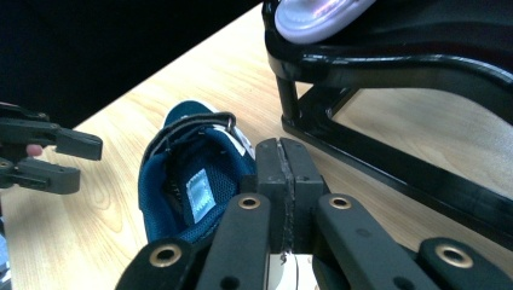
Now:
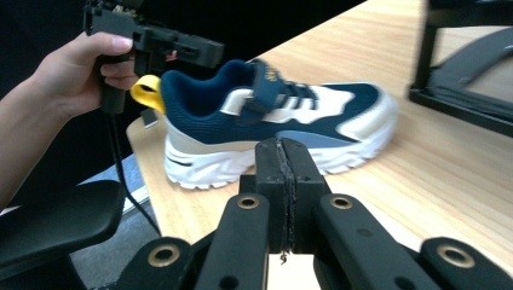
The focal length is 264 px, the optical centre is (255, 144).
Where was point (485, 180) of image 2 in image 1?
hidden
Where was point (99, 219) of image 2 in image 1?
out of view
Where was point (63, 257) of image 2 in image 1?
out of view
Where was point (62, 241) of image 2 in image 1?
out of view
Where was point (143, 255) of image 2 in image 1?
on the gripper
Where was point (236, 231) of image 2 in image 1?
on the gripper
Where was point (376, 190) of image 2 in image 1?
hidden
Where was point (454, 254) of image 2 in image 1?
on the gripper
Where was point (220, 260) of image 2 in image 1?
on the gripper
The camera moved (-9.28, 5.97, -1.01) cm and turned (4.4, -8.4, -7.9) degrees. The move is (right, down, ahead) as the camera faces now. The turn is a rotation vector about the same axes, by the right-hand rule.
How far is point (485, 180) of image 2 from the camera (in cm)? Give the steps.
In image 1: hidden, so can't triangulate
Estimated depth ≈ 19.4 cm
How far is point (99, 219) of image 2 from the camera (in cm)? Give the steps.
In image 1: out of view, so can't triangulate
Estimated depth ≈ 29.6 cm
